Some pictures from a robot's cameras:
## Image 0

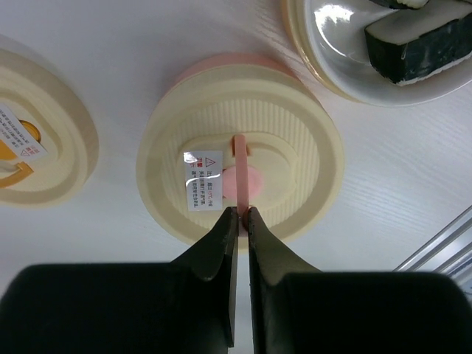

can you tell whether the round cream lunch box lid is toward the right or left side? left
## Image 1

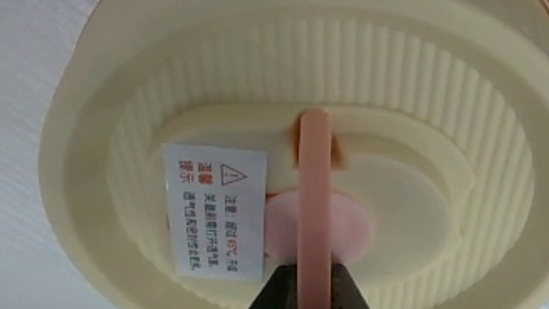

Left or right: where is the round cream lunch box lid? right
